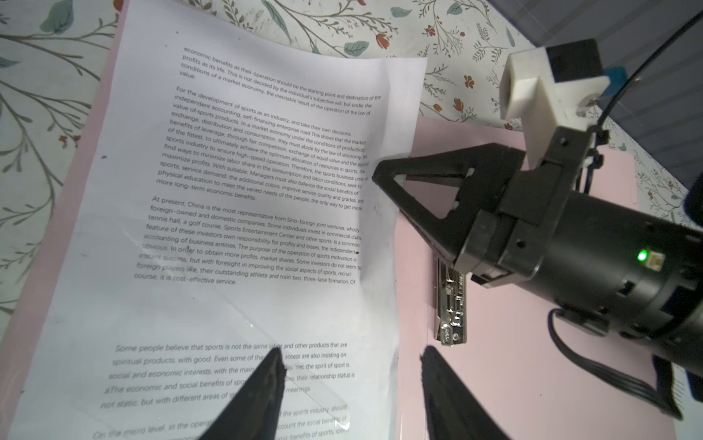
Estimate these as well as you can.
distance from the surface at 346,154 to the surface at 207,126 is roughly 10.6 centimeters
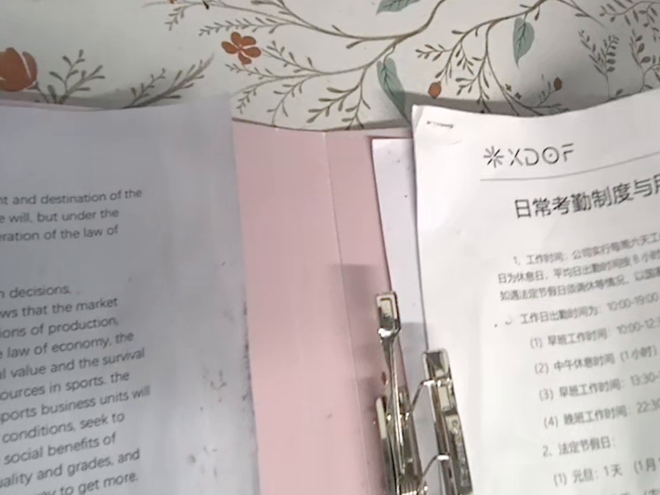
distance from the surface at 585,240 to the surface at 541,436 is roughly 8.1 centimeters
